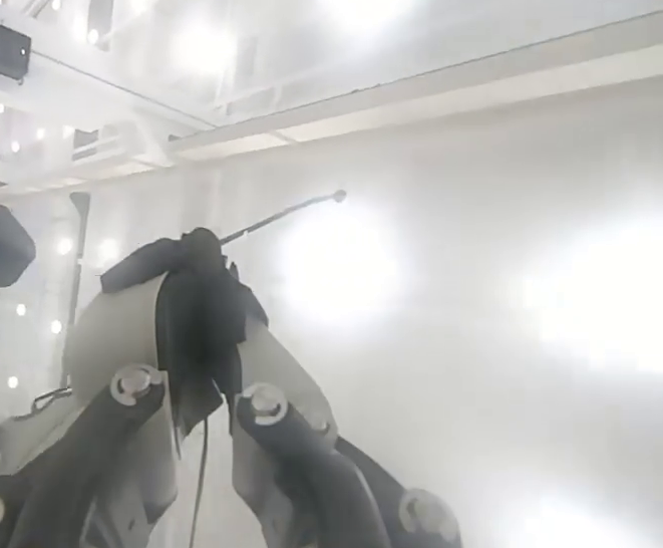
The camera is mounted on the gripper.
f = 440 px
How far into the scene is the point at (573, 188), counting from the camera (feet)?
6.8
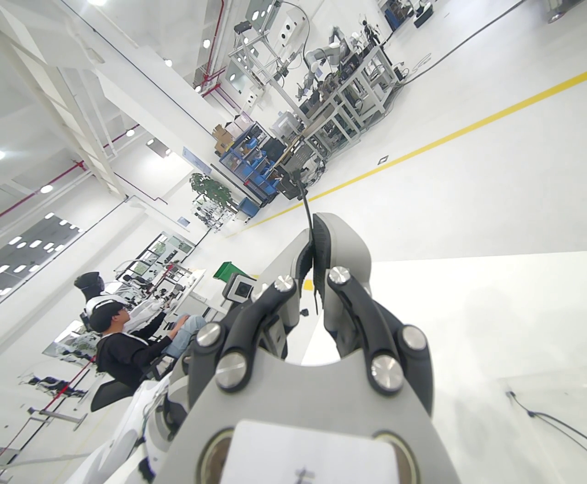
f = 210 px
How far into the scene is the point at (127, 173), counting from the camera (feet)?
20.6
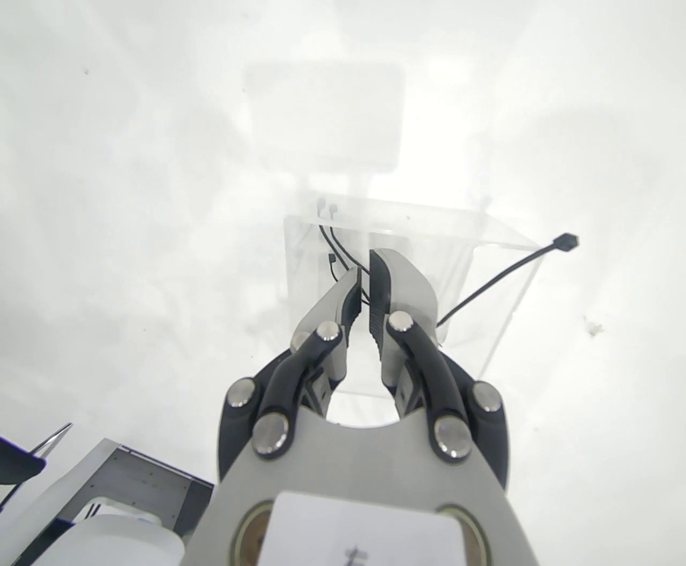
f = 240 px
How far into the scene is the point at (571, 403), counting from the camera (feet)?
0.6
